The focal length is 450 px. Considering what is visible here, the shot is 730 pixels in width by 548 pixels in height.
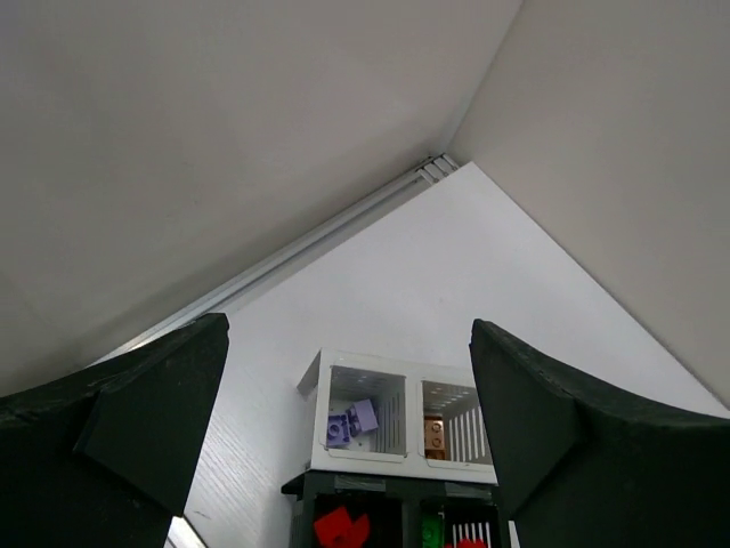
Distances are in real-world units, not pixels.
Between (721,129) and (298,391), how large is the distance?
0.608 metres

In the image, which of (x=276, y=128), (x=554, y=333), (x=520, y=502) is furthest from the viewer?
(x=554, y=333)

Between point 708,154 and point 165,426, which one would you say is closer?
point 165,426

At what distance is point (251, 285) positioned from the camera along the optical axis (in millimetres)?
593

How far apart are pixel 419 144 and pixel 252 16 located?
465 mm

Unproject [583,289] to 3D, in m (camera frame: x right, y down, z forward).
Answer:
(0.371, 0.019, 0.758)

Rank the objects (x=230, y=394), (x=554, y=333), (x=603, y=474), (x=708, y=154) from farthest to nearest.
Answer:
(x=554, y=333) > (x=708, y=154) > (x=230, y=394) > (x=603, y=474)

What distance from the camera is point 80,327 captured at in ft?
1.428

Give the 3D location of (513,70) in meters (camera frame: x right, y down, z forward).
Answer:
(0.231, -0.323, 0.691)

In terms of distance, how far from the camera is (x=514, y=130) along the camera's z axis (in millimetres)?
741

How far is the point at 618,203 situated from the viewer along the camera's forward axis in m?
0.682

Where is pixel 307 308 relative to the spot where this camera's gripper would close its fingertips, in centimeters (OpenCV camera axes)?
(-6.9, 2.3, 43.2)

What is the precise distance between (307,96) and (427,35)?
18.0 centimetres

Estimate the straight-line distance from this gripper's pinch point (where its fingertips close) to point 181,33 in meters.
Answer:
0.248

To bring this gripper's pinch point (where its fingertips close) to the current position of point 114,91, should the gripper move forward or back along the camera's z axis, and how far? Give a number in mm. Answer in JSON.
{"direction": "forward", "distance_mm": 132}

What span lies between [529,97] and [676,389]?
52.3 centimetres

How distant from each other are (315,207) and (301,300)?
0.139m

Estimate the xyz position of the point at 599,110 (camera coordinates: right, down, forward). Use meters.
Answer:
(0.335, -0.240, 0.634)

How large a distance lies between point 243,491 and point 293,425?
0.084m

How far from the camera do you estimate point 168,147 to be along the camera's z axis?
0.349 metres

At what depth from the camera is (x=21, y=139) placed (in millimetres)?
260

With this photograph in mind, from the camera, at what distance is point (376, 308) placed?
2.012ft

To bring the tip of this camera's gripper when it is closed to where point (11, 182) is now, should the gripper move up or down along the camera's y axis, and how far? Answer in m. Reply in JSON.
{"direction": "up", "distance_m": 0.076}

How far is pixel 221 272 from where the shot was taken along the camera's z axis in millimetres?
567

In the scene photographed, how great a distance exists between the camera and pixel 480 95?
752 millimetres

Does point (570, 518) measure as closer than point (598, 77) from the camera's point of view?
Yes

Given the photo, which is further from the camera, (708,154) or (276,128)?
(708,154)
